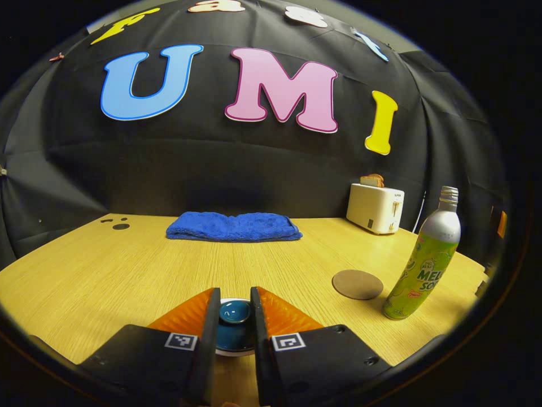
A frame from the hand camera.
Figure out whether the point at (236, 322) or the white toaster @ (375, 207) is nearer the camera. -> The closer one is the point at (236, 322).
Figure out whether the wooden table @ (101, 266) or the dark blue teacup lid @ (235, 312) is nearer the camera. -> The closer one is the dark blue teacup lid.
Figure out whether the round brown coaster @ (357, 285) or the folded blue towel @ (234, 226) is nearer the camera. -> The closer one is the round brown coaster.
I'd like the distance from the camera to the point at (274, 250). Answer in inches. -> Close to 15 inches.
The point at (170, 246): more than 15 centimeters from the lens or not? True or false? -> true
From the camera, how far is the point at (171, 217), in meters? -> It's about 0.50 meters away.
